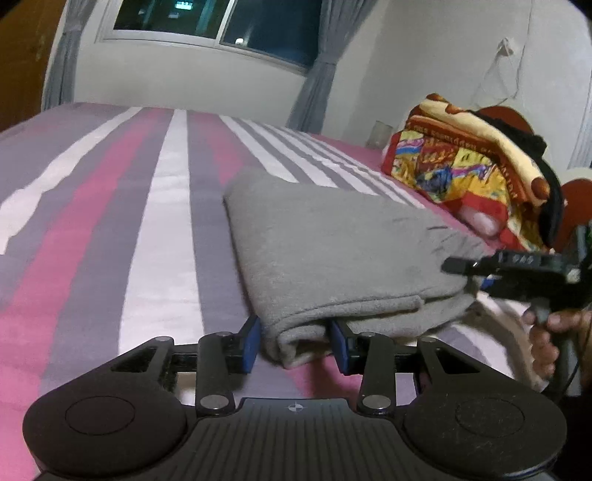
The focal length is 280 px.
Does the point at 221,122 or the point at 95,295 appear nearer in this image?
the point at 95,295

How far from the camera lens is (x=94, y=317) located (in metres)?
0.134

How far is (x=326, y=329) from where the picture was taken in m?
0.146

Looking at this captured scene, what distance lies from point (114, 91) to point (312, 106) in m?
1.361

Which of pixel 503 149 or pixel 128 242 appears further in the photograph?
pixel 503 149

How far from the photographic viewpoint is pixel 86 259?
0.553 feet

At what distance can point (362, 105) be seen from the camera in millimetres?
1884

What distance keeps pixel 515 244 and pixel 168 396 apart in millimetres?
898

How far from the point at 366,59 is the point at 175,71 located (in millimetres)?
1439

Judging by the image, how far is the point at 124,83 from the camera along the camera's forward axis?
1204 mm

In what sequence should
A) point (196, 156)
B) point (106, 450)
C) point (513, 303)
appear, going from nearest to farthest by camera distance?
point (106, 450), point (513, 303), point (196, 156)

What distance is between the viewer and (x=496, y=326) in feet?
0.928

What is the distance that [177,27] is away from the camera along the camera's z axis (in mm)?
1179

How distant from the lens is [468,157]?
0.747 meters

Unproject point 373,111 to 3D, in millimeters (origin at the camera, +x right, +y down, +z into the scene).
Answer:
(560, -1036, 1795)

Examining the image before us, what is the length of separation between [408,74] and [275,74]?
91.1 cm

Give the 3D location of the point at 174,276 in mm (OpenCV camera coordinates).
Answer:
(-92, 18, 193)
